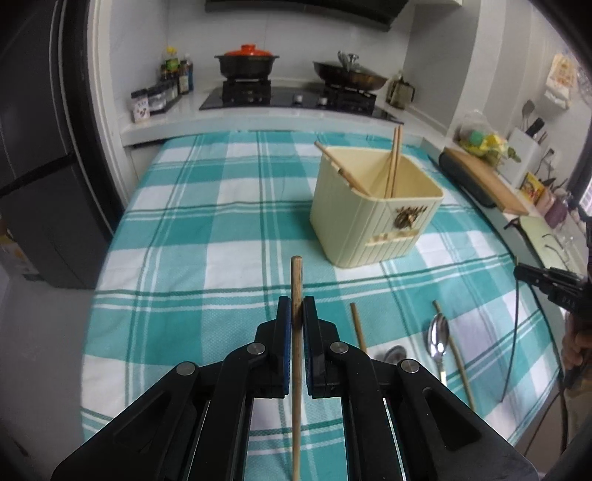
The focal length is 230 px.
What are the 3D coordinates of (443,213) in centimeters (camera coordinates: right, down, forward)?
(35.0, -7.4, 45.2)

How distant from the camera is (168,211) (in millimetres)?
361

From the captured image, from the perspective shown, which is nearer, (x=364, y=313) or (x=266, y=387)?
(x=266, y=387)

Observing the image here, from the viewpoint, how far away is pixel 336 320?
0.27 m

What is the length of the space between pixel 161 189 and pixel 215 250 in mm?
215

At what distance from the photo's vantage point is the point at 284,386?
0.06 meters

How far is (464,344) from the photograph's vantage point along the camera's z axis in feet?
0.81

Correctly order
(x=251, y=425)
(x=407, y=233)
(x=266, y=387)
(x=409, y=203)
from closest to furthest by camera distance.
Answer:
(x=266, y=387) < (x=251, y=425) < (x=409, y=203) < (x=407, y=233)

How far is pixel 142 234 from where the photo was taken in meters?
0.32

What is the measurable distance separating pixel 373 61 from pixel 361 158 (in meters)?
1.08

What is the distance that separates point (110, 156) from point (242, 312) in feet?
2.05

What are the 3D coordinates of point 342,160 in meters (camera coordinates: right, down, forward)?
(0.072, -0.128, 0.324)

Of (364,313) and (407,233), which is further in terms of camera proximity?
(407,233)

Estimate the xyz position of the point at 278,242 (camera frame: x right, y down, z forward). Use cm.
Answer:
(-2.3, -0.3, 33.9)

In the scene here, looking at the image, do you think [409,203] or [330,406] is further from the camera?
[409,203]

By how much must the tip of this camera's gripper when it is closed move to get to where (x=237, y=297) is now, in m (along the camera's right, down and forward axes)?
(-0.070, 0.030, 0.142)

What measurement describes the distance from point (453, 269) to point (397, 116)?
0.81 metres

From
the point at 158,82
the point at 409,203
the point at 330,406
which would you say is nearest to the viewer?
the point at 330,406

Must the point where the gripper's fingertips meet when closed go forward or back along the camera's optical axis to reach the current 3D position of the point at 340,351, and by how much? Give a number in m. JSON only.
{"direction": "back", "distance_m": 0.060}

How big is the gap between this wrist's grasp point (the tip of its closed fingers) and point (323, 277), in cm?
18.2

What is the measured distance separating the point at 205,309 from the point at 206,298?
0.02 m

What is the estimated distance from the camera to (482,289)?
12.55 inches

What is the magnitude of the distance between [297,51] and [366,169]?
0.97 meters

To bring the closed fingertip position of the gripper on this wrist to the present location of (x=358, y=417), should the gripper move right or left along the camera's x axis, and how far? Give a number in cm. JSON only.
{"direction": "right", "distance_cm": 1.6}

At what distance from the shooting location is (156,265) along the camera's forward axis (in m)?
0.28

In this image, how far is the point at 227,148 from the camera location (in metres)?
0.53

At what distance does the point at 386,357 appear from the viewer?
0.716 feet
